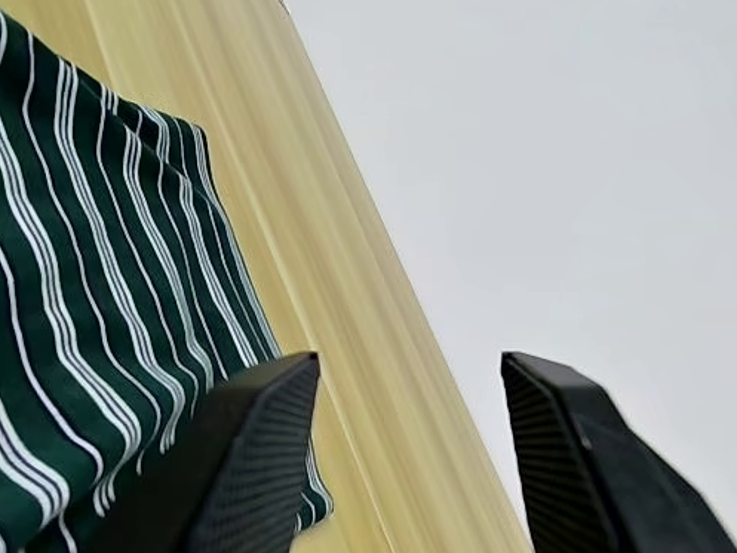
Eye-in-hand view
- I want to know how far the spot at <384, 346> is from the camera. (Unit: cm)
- about 48.7 cm
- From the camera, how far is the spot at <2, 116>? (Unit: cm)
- about 17.3 cm
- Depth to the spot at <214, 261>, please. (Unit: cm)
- about 28.4 cm
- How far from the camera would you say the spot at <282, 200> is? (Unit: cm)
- about 43.2 cm
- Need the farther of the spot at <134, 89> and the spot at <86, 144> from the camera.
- the spot at <134, 89>
